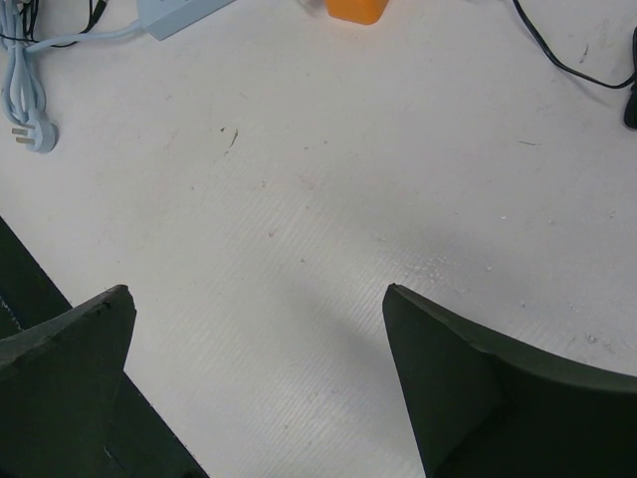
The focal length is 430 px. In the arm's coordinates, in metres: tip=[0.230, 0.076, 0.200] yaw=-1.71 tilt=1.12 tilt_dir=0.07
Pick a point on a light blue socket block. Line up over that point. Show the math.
Light blue socket block: pixel (161, 22)
Spot straight below the gripper: (361, 311)
Error right in the image: about -0.175 m
Error up in the image: about 0.279 m
Image right, in the arm's axes = (cos(yaw), sin(yaw)) = (cos(-1.71), sin(-1.71)) = (-0.139, -0.990)
Image up, in the arm's axes = (-sin(yaw), cos(yaw)) = (0.990, -0.139)
Move = error right * image right + error up * image up = -0.175 * (-0.139, -0.990) + 0.279 * (0.990, -0.139) = (0.301, 0.134) m
Goal = tip + move = (0.230, 0.076) + (0.301, 0.134) = (0.531, 0.210) m
Distance to move = sqrt(0.301^2 + 0.134^2) = 0.329 m
Already lined up (within 0.02 m)? 0.329 >= 0.02, so no
